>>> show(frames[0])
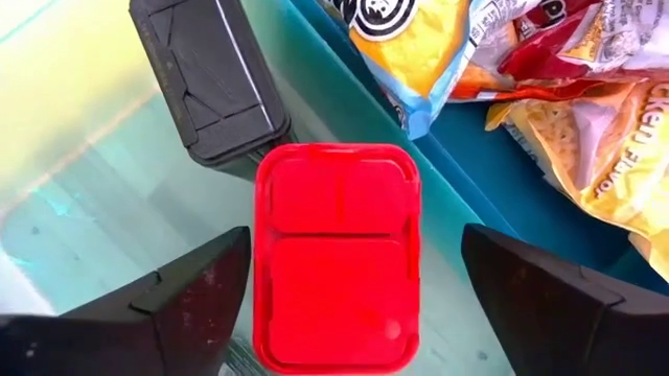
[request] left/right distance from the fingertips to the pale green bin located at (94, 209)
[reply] 5.4 inches left.
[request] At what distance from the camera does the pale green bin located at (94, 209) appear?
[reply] 7.1 inches.
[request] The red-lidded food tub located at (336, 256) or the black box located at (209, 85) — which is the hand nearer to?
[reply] The red-lidded food tub.
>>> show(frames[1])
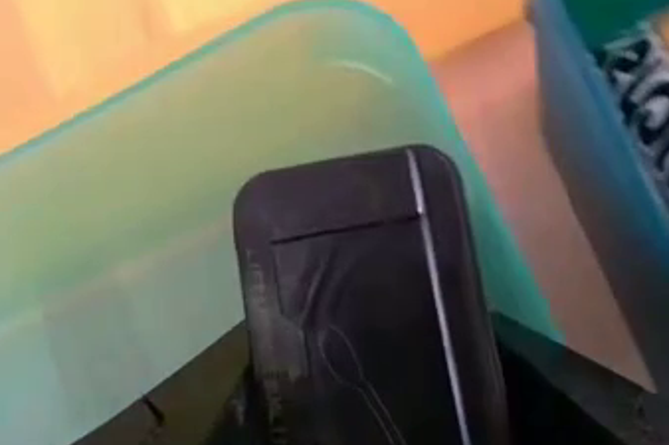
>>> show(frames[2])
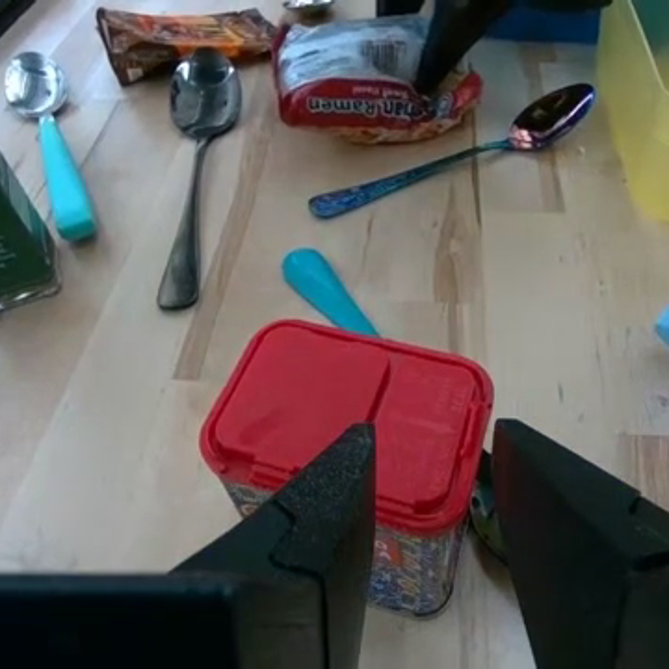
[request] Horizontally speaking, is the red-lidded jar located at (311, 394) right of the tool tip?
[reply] No.
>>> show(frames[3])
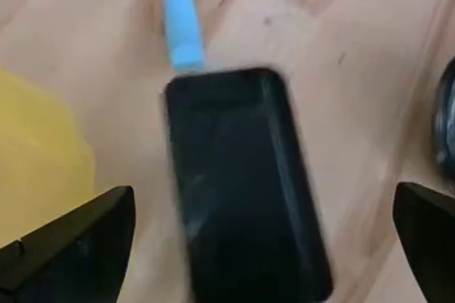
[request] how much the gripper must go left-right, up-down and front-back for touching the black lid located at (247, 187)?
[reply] 0.3 inches left, 0.5 inches up, 0.5 inches back.
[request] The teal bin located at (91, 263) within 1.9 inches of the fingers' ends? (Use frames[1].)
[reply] No.
